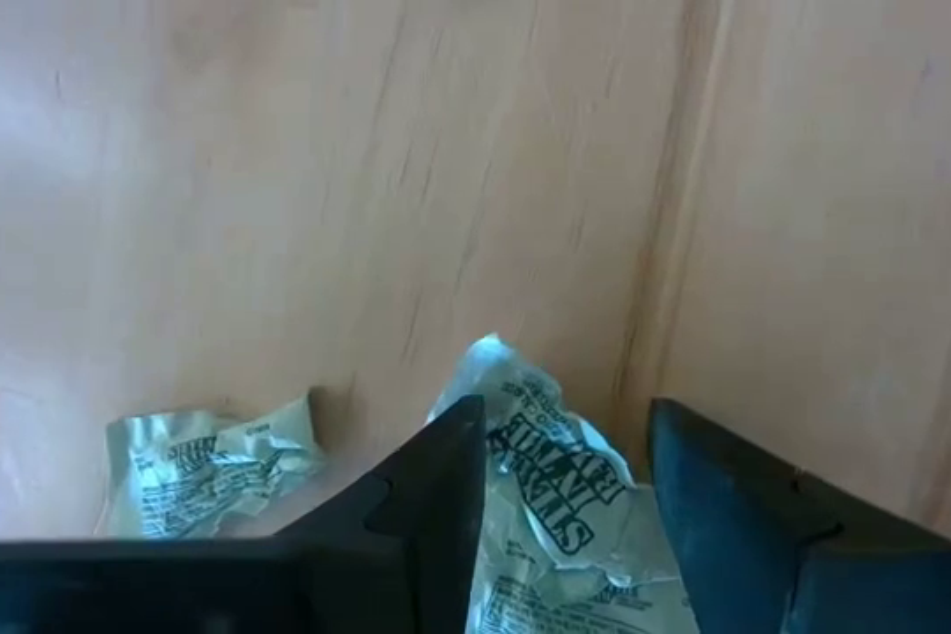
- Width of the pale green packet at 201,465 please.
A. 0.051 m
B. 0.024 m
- B. 0.024 m
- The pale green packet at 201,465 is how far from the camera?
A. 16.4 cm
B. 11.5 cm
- B. 11.5 cm
